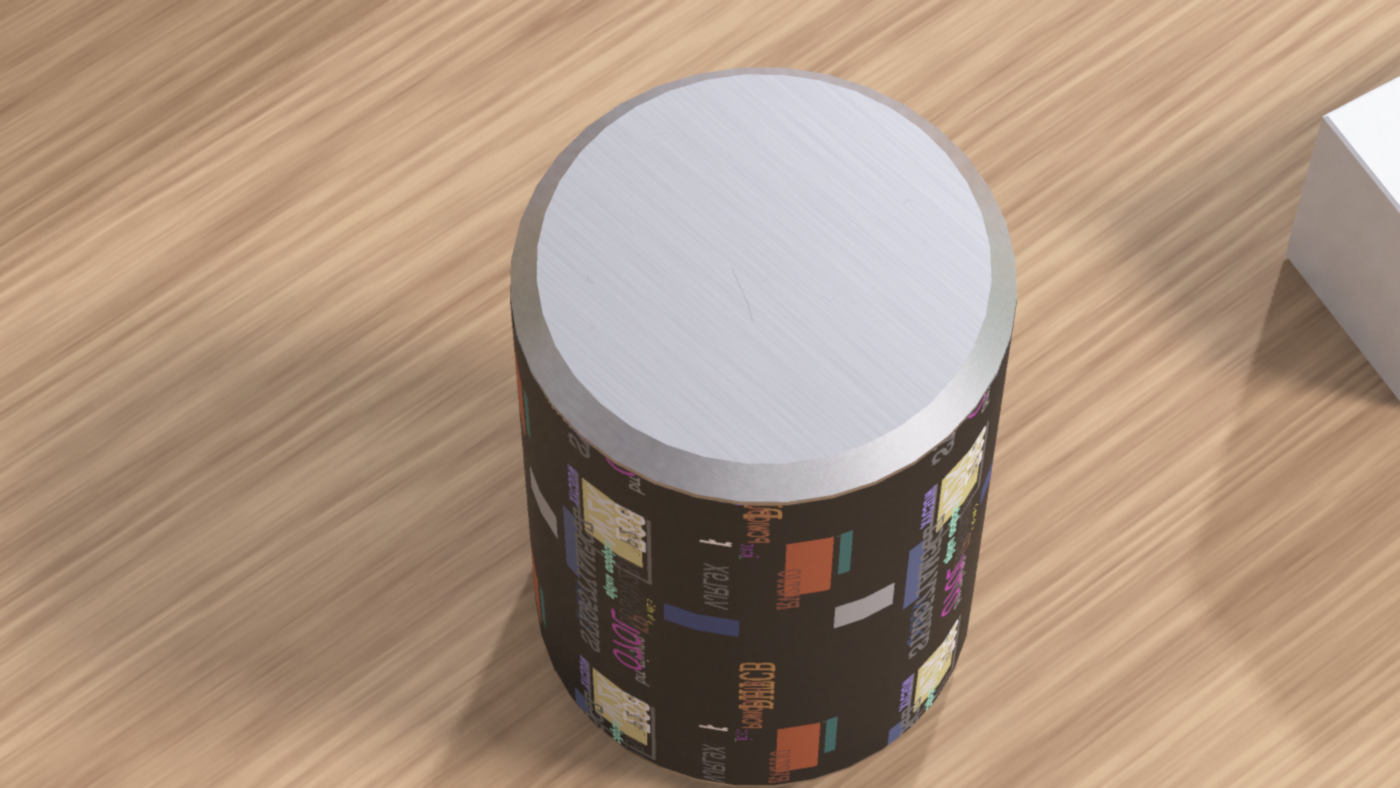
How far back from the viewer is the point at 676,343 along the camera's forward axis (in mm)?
531

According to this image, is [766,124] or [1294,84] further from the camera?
[1294,84]

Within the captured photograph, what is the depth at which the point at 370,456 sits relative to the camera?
64.7 cm

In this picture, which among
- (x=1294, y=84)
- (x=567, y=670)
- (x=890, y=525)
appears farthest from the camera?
(x=1294, y=84)

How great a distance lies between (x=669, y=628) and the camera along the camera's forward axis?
0.565m

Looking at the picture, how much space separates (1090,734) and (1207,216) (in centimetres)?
10.5

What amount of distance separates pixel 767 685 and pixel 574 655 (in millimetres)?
40

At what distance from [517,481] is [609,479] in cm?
11.3

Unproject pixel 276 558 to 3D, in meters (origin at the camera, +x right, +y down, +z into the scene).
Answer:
(-0.073, 0.028, 0.637)

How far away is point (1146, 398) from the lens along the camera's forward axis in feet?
2.142

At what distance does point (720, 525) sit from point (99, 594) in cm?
14.8

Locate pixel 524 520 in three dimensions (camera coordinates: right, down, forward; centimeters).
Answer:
(-3.0, 2.2, 64.1)

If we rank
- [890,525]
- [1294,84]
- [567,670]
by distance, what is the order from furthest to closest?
[1294,84] → [567,670] → [890,525]

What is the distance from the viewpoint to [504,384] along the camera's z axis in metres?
0.654

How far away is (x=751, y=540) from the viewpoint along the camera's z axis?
0.534 m

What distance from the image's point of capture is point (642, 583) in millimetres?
556

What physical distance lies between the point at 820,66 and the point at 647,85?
0.106ft

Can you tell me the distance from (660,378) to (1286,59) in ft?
0.673

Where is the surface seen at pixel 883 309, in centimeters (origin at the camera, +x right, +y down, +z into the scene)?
(2.6, -1.2, 53.4)

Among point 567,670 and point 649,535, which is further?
point 567,670

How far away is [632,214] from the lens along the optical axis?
0.542m

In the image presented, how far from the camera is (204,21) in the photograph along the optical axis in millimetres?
692
